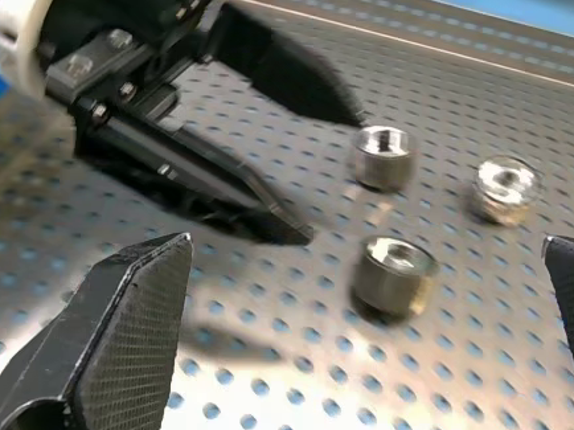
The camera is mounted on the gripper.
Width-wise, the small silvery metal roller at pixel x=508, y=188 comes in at 34 mm.
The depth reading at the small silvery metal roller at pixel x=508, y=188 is 294 mm.
